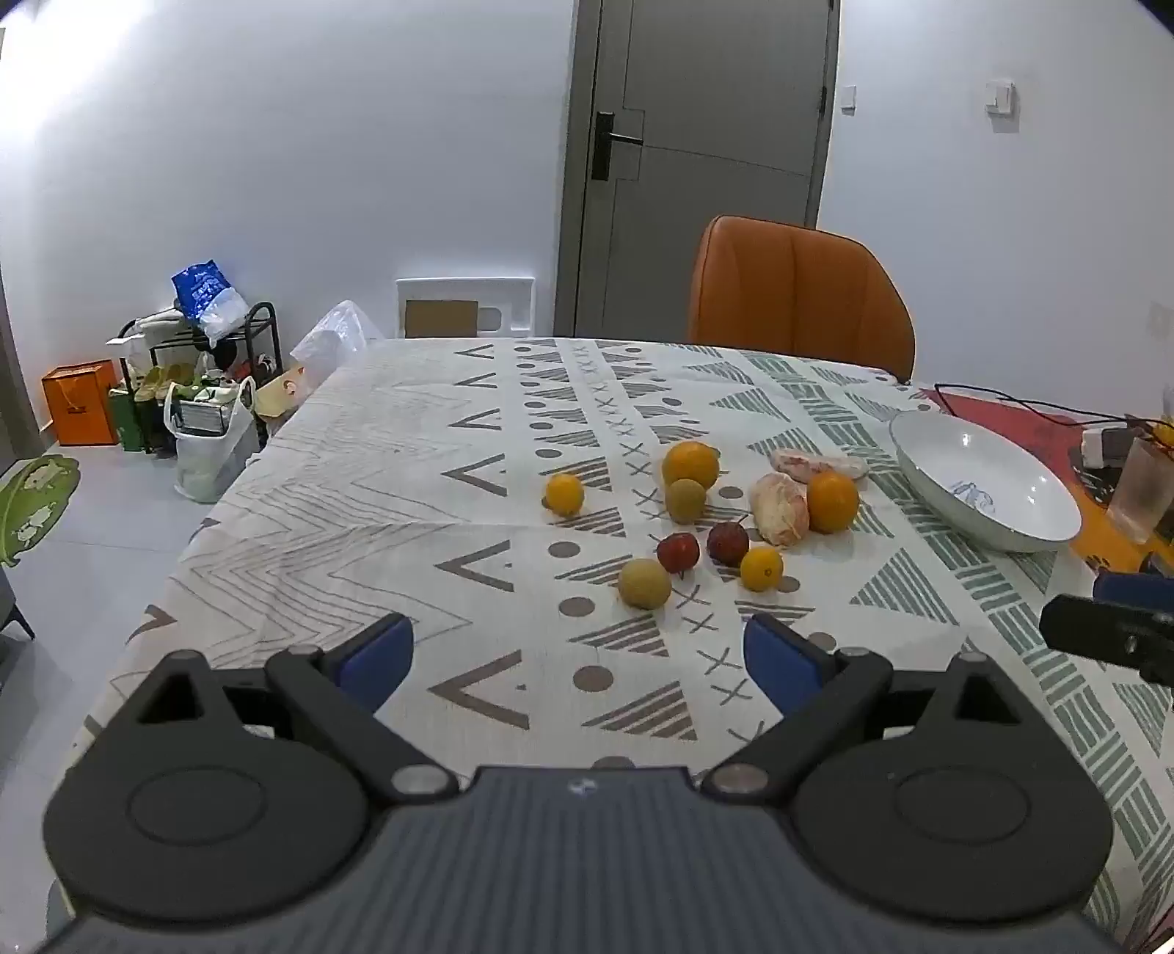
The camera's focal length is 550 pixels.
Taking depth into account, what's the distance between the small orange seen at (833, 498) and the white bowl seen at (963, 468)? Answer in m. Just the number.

0.233

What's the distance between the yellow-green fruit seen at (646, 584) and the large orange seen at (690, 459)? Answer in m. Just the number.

0.114

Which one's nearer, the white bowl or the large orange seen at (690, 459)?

large orange

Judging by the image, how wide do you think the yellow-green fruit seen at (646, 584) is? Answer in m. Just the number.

0.028

